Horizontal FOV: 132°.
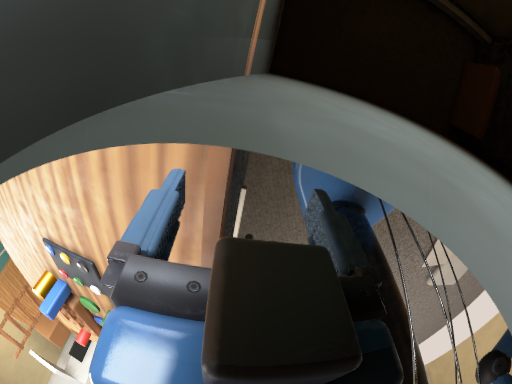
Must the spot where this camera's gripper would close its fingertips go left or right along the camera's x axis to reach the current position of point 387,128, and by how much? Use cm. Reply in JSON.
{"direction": "right", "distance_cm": 5.3}

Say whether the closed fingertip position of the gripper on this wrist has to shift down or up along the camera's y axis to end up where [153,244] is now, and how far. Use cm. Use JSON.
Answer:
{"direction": "down", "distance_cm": 2.0}

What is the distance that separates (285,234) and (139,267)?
1.328 metres

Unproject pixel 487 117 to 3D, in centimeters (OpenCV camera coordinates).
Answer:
(111.3, -35.8, 59.8)

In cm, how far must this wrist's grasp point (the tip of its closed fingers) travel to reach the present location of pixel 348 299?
10.5

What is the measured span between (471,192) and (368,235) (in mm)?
783

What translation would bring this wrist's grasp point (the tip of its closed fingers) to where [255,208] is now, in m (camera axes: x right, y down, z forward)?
(0.003, 0.092, 1.108)

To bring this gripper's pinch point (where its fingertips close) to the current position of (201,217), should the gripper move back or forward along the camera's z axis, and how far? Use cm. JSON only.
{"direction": "forward", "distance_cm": 10.4}

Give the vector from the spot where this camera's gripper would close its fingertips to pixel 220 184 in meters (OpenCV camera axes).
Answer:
(-0.028, -0.009, 0.049)

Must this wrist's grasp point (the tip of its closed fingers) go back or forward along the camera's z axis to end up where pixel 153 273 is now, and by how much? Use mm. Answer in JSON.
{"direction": "back", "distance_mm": 95}

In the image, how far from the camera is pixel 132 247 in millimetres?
79

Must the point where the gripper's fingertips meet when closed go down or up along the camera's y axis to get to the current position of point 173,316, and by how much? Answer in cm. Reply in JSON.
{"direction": "down", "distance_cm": 3.4}

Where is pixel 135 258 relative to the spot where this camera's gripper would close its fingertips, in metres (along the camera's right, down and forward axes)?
(-0.036, 0.021, -0.092)

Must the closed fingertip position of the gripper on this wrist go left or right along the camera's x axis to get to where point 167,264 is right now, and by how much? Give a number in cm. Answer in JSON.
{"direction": "left", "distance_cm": 2.4}

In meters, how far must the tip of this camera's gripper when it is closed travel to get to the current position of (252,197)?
1.071

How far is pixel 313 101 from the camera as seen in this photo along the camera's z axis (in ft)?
0.250

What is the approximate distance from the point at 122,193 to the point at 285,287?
10.96 inches

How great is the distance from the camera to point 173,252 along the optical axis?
30.2 centimetres

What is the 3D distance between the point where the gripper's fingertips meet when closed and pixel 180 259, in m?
0.210

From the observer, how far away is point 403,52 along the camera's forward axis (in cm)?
74.3
